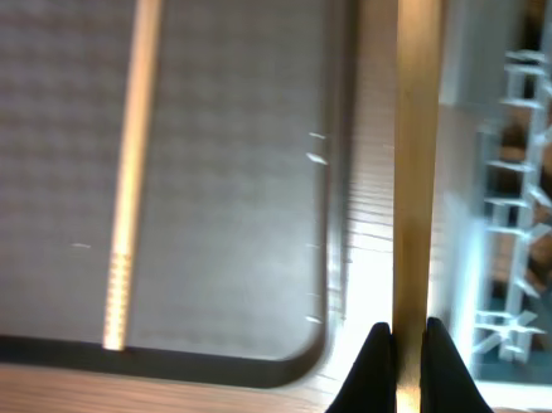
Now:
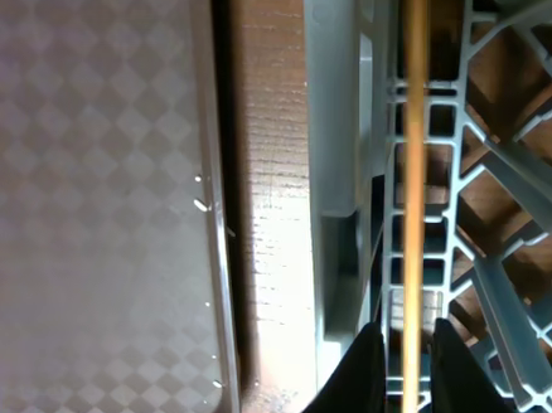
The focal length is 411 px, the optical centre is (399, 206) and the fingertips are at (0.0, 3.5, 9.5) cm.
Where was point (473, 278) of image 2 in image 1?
[548, 221]
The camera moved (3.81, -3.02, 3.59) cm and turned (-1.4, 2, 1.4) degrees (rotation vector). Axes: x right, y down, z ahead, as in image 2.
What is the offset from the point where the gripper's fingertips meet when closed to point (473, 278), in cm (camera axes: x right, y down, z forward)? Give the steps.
Match in image 1: (548, 221)
Lens distortion: small
With the camera's turn undone = (548, 221) rotated by (1.4, -2, -1.4) degrees = (532, 207)
Parallax in y = 207 - 278 = -71 px
Pixels from centre = 207 - 206 = 1 px
Depth = (focal length * move down - pixels from centre * move ahead) / parallax = (411 * (-3.02) - 1 * 3.59) / (-71) = (-1241.22 - 3.59) / (-71) = -1244.81 / (-71) = 17.5 cm
Right of the camera = (x - centre x) * depth / focal length = (473 - 399) * 17.5 / 411 = 3.2 cm
Down from the camera = (y - centre y) * depth / focal length = (278 - 206) * 17.5 / 411 = 3.1 cm
Offset = (right, down, depth) - fingertips = (3.2, 3.1, 17.5) - (0.0, 3.5, 9.5) = (3.2, -0.4, 8.0) cm
Between the fingers? no
